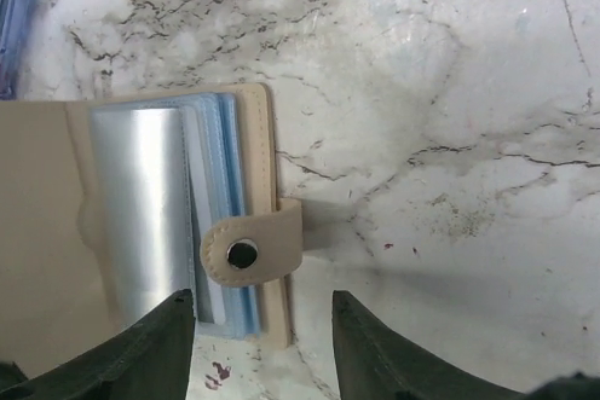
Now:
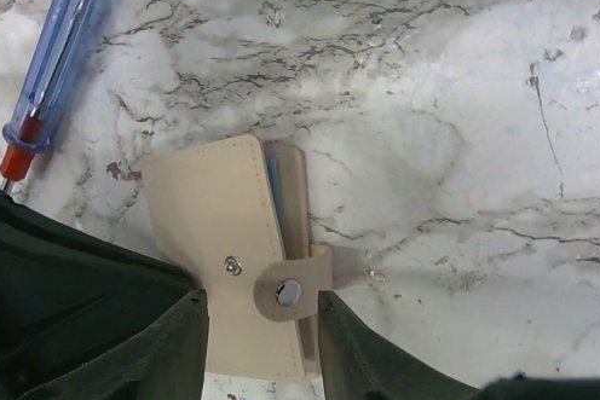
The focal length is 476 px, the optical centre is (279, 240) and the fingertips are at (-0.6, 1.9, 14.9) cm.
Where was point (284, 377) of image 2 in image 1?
[267, 343]
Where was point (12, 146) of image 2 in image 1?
out of view
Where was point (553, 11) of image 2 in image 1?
out of view
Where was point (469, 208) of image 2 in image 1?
[471, 131]
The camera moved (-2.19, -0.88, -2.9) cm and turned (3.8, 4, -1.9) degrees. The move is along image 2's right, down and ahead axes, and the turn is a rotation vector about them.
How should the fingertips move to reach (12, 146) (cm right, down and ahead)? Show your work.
In image 1: out of view, so can't triangulate
Depth by eye ~ 25.0 cm
Right of the camera ~ -14.2 cm
Down from the camera ~ -5.0 cm
Offset = (right, down, depth) - fingertips = (-14.2, -5.0, 25.0) - (-0.6, 1.9, 14.9) = (-13.6, -6.9, 10.1) cm
Would the fingertips close on that exact spot? no
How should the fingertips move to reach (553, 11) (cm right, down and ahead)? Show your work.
In image 1: out of view, so can't triangulate
Depth by eye ~ 14.4 cm
Right of the camera = (x - centre x) * depth / focal length = (553 - 279) * 14.4 / 476 = 8.3 cm
Down from the camera = (y - centre y) * depth / focal length = (11 - 240) * 14.4 / 476 = -6.9 cm
Offset = (right, down, depth) - fingertips = (8.3, -6.9, 14.4) - (-0.6, 1.9, 14.9) = (8.9, -8.8, -0.5) cm
Would the fingertips close on that exact spot? no
